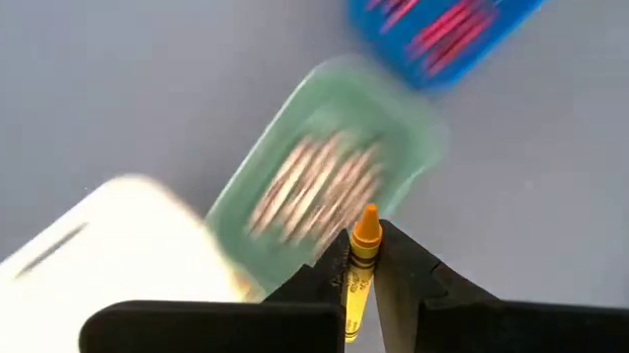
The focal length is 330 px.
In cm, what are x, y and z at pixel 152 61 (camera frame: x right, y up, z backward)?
(-12.9, 9.2, -26.2)

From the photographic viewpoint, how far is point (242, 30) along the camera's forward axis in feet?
0.895

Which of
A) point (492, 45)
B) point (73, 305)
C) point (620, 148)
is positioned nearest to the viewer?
point (73, 305)

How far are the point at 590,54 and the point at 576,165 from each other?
11.1 cm

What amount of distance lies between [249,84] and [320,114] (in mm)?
63

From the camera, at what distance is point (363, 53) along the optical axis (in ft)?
0.935

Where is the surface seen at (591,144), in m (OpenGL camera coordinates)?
(0.263, 0.031, -0.307)

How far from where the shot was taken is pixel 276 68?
0.274m

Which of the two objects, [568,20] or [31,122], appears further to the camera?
[568,20]

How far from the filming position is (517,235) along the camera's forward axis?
291mm

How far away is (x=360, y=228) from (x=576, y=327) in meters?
0.063

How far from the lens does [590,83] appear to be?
0.312 meters

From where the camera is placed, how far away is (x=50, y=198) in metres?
0.245

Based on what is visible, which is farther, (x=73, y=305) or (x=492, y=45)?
(x=492, y=45)

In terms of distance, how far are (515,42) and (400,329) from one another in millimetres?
331

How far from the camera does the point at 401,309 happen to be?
0.067 meters

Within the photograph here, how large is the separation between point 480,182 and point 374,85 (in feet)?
0.420

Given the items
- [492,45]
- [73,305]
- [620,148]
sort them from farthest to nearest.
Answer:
[620,148] > [492,45] > [73,305]

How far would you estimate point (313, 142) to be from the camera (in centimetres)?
26.3

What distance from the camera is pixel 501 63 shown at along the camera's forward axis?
0.302 m

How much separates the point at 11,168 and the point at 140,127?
95 millimetres

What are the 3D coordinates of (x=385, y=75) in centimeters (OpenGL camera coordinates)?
(6.2, 8.8, -28.6)
